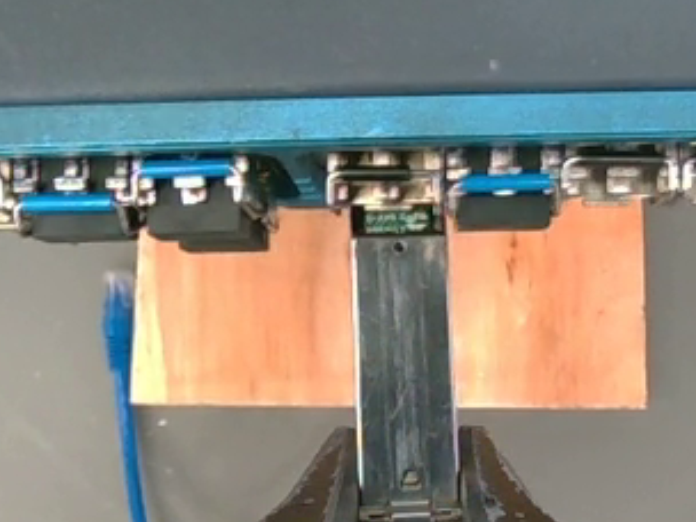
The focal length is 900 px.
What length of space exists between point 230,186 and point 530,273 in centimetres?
29.4

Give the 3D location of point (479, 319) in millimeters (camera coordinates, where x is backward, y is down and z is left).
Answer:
(-388, 26, -58)

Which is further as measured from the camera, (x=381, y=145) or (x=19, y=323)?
(x=19, y=323)

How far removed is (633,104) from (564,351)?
29.7cm

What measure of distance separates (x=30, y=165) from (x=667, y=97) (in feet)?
0.25

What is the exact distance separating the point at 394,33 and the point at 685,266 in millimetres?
331

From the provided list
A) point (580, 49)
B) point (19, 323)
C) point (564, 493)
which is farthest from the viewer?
point (19, 323)

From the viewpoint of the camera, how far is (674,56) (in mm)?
100

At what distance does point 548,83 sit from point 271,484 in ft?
1.04

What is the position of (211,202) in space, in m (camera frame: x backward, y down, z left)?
(-0.113, -0.007, 0.016)

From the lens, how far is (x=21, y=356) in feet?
1.33

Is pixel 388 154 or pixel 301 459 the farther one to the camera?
pixel 301 459

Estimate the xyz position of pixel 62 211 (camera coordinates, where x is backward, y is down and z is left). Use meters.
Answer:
(-0.112, -0.006, 0.034)

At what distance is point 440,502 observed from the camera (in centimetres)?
11.9

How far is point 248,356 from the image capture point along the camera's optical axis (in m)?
0.39

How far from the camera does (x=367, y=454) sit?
0.394 feet

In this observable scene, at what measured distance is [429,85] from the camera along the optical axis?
0.10m

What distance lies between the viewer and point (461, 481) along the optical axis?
119 mm

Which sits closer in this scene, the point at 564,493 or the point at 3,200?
the point at 3,200

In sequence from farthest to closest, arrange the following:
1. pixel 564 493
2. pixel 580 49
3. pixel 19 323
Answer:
1. pixel 19 323
2. pixel 564 493
3. pixel 580 49

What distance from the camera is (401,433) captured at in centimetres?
12.0

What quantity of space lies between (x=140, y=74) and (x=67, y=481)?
32.8 centimetres

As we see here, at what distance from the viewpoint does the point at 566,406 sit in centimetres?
38.2
